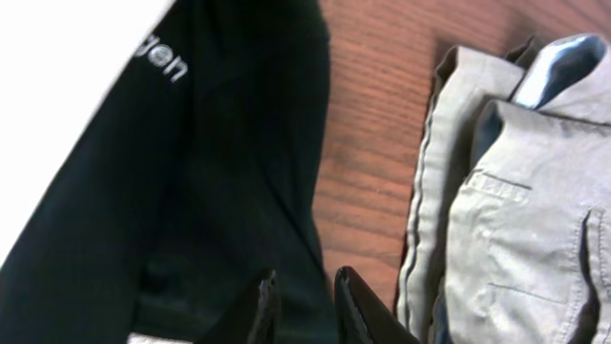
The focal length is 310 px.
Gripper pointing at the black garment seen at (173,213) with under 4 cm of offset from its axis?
no
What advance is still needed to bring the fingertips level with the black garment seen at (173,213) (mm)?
43 mm
